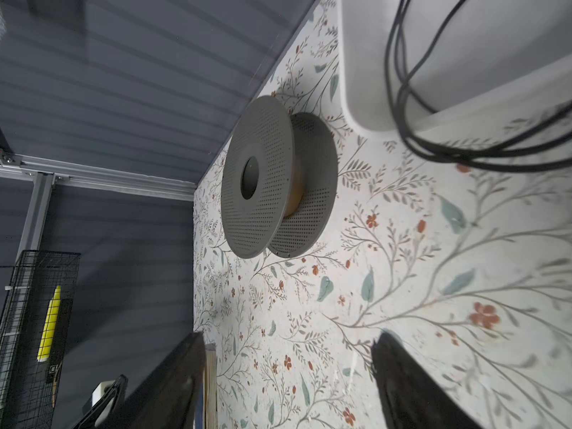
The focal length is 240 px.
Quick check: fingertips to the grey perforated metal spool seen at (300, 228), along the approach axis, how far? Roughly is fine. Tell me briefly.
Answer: I'd say 22 centimeters.
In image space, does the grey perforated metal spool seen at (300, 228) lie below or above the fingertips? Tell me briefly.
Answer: In the image, the grey perforated metal spool seen at (300, 228) is above the fingertips.
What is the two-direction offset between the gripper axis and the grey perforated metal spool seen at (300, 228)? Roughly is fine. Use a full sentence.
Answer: Move the gripper 2 centimeters to the right and 8 centimeters down.
